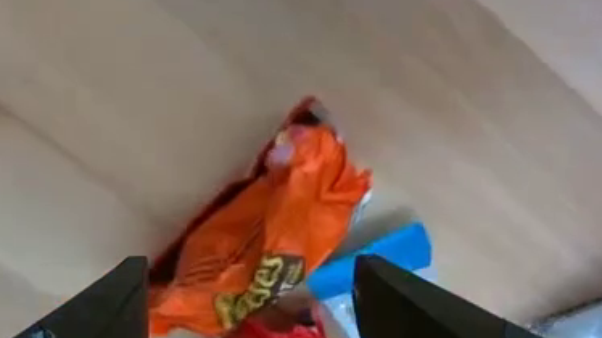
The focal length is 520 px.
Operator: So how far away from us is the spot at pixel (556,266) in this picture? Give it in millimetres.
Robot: Approximately 154 millimetres
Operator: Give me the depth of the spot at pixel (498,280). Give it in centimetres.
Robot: Approximately 15.4 centimetres
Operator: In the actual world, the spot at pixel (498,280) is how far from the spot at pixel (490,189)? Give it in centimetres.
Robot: Approximately 2.9 centimetres
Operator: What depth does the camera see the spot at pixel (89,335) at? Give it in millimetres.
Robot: Approximately 65 millimetres
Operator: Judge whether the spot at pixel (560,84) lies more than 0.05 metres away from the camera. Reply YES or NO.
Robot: YES
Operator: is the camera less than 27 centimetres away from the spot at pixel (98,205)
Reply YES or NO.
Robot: YES
